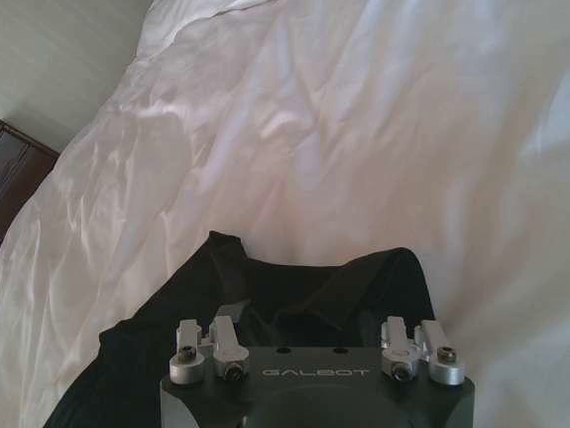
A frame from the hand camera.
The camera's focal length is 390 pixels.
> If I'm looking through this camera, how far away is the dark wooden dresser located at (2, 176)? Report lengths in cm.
about 249.3 cm
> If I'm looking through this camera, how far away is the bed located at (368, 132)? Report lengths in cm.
about 30.5 cm
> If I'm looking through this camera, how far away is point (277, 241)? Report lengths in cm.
about 31.0 cm
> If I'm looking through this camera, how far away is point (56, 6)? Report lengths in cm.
about 288.0 cm
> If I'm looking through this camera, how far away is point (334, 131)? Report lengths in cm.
about 33.5 cm
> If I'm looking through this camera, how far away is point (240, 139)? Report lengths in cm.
about 43.5 cm
